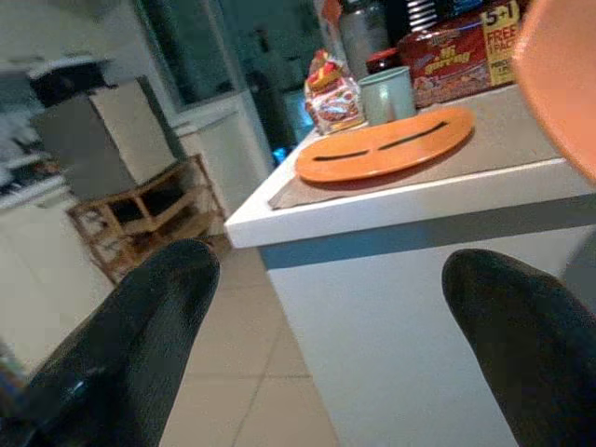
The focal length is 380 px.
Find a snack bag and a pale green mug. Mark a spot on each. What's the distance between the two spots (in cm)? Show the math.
Snack bag: pixel (333, 91), depth ≈ 66.8 cm
Pale green mug: pixel (388, 95), depth ≈ 54.9 cm
Difference across the image ≈ 8.3 cm
Depth difference = 66.8 − 54.9 = 11.9 cm
Straight-line distance = √(difference across the image² + depth difference²) = √(8.3² + 11.9²) = 14.5 cm
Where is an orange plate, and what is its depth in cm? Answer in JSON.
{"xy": [384, 146], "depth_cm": 46.7}
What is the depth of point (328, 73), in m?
0.661
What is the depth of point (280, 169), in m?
0.571
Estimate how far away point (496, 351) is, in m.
0.080
